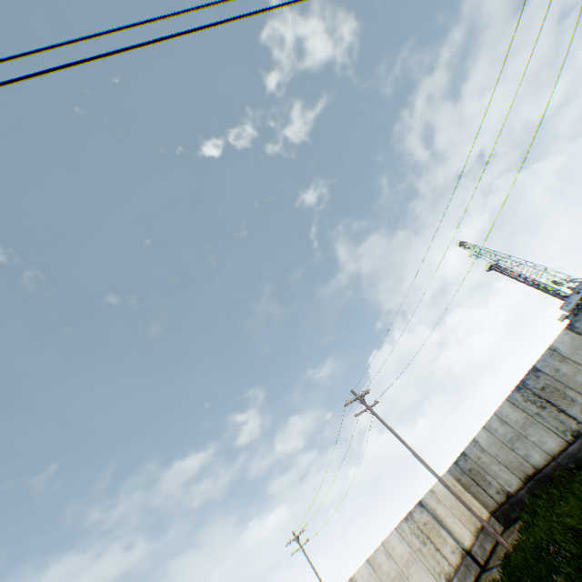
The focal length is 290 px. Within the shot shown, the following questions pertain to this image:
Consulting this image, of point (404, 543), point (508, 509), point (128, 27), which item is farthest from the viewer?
point (508, 509)

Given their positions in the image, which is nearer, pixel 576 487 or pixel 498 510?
pixel 576 487

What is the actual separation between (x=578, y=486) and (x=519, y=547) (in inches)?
134

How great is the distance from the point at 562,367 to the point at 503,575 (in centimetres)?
897

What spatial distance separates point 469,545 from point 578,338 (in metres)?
12.4

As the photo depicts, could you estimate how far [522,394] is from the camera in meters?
15.1

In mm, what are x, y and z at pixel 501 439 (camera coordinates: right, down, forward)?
(11733, 8287, 16219)

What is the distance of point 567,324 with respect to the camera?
13.2m

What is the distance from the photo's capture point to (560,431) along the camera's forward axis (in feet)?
46.1

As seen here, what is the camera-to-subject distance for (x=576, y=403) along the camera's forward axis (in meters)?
13.4

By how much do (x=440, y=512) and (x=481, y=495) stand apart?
2954mm

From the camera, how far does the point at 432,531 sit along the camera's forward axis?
16031 mm

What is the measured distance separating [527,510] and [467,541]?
13.0 ft

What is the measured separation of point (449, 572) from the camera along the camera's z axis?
1461cm

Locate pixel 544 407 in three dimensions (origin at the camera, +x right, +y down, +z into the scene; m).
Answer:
(12.55, 5.79, 14.42)

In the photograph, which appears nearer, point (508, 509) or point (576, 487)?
point (576, 487)

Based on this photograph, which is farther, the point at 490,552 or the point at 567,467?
the point at 490,552

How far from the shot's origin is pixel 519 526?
1380cm

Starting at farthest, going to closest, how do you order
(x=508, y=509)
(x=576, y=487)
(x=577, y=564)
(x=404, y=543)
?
(x=508, y=509), (x=404, y=543), (x=576, y=487), (x=577, y=564)

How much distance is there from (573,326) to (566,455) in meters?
6.43

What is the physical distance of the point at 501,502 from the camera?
16.8 meters

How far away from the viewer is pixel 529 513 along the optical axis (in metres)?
14.1

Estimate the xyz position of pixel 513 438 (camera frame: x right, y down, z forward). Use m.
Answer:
(12.03, 8.00, 15.75)
